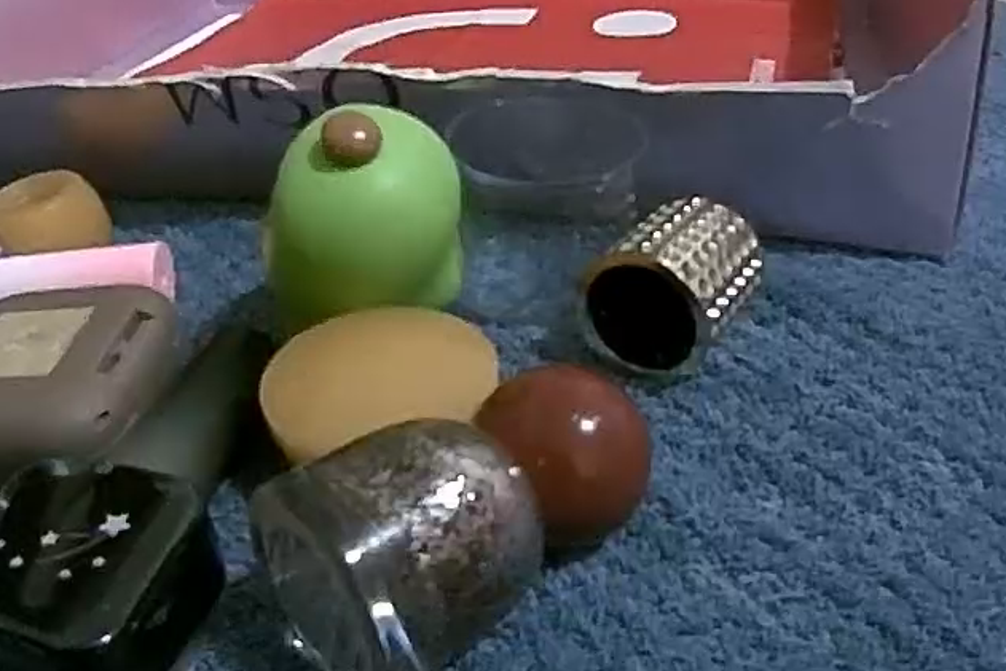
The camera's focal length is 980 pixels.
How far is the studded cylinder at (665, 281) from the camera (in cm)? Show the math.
Real size ≈ 2.1 cm
Edges: (615, 241), (721, 326)
Size in pixels = √((721 − 615)² + (326 − 241)²) = 136 px
Distance from the camera = focal length × real size ÷ size in pixels = 980 × 2.1 ÷ 136 = 15.1 cm
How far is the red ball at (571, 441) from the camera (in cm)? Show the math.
Real size ≈ 2.3 cm
Edges: (530, 367), (620, 527)
Size in pixels = √((620 − 530)² + (527 − 367)²) = 184 px
Distance from the camera = focal length × real size ÷ size in pixels = 980 × 2.3 ÷ 184 = 12.2 cm
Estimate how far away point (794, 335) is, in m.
0.173
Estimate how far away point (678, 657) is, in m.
0.118
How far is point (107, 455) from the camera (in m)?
0.127
